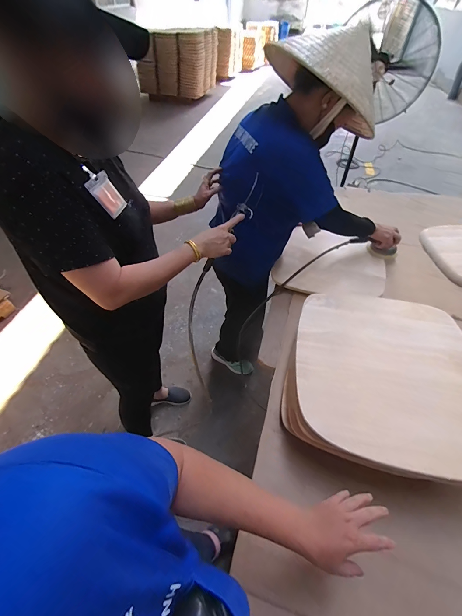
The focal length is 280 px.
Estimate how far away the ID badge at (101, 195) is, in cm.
62.8
